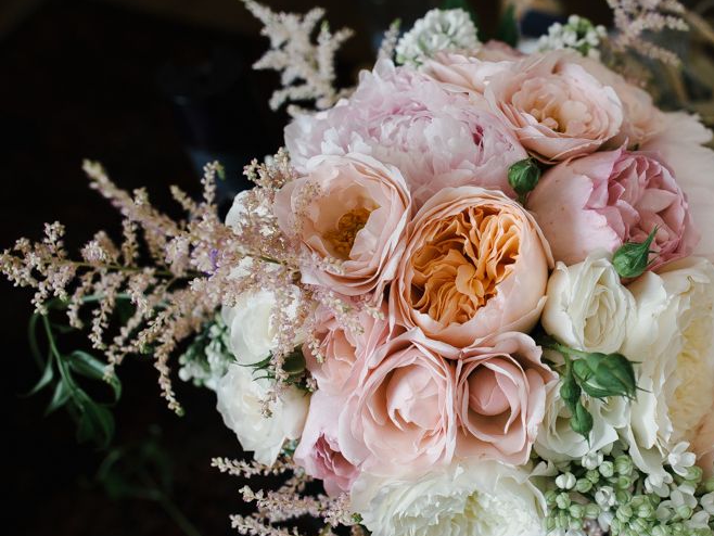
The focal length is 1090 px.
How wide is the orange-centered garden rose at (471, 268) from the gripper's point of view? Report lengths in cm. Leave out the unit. 7.0
